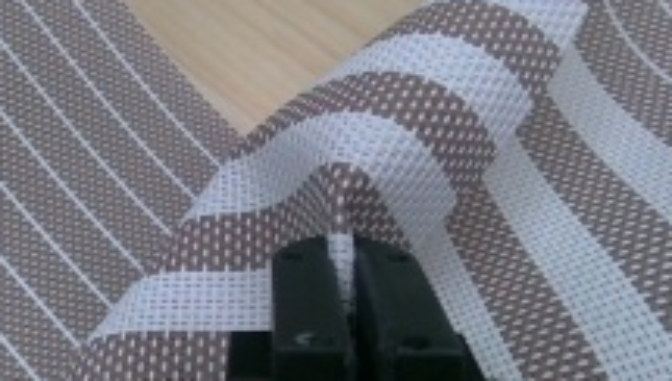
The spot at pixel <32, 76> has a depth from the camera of 195 millimetres.
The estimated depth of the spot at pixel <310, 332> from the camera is 78 millimetres.
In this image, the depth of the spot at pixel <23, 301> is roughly 172 millimetres.
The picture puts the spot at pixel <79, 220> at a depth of 187 millimetres.
